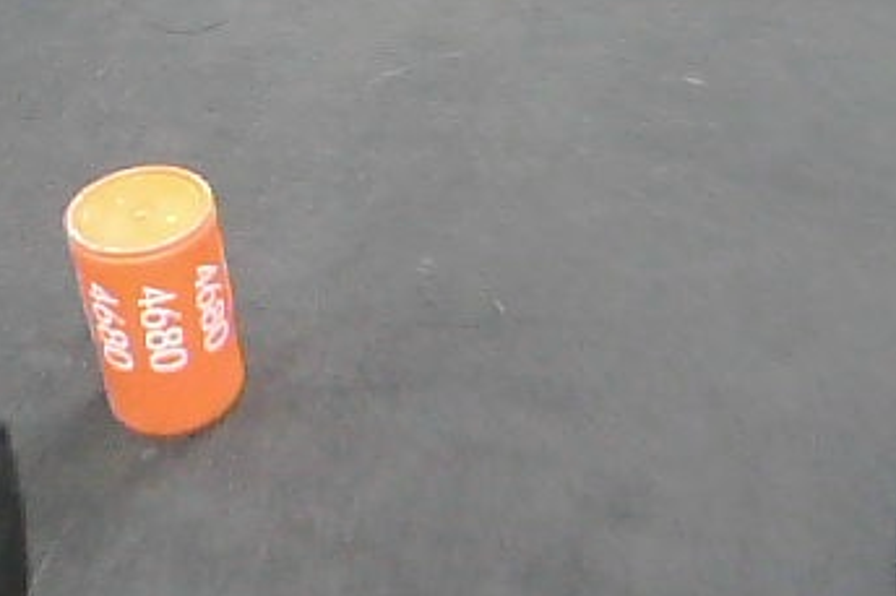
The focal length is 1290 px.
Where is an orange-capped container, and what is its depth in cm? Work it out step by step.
Pixel: (147, 238)
Opposite edges: (130, 168), (188, 429)
Apparent span = √((188 − 130)² + (429 − 168)²) = 267 px
Real span ≈ 9.0 cm
Distance = focal length × real span ÷ apparent span = 1290 × 9.0 ÷ 267 = 43.5 cm
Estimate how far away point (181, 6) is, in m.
0.689
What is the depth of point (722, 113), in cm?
59.5
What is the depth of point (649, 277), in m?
0.502
